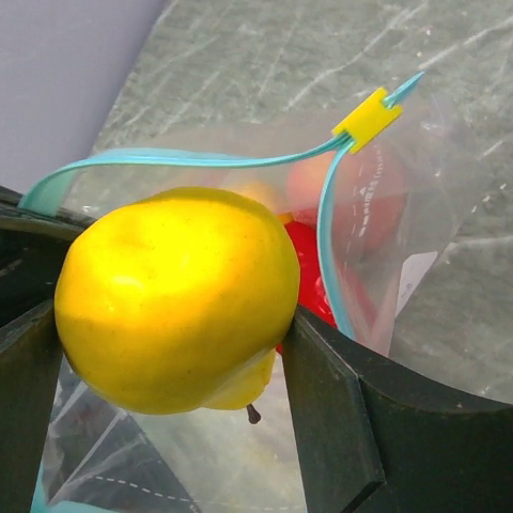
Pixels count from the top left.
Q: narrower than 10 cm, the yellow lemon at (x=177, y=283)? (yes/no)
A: Yes
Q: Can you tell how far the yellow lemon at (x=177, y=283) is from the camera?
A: Estimated at 4.4 in.
